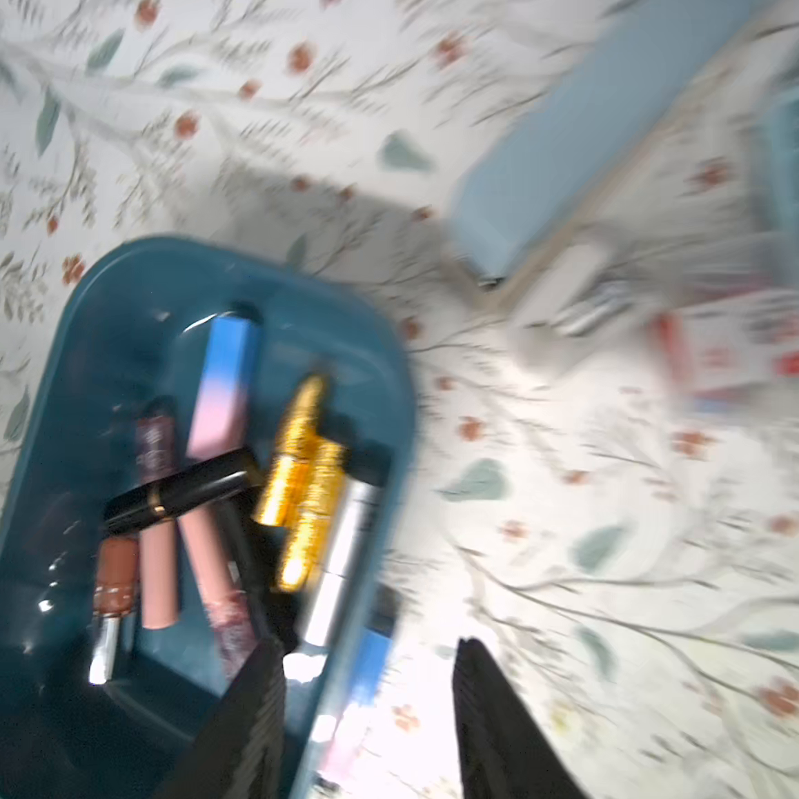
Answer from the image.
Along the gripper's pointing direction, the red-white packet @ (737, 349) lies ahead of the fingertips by 0.111 m.
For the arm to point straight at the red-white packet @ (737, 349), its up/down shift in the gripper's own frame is 0.024 m up.
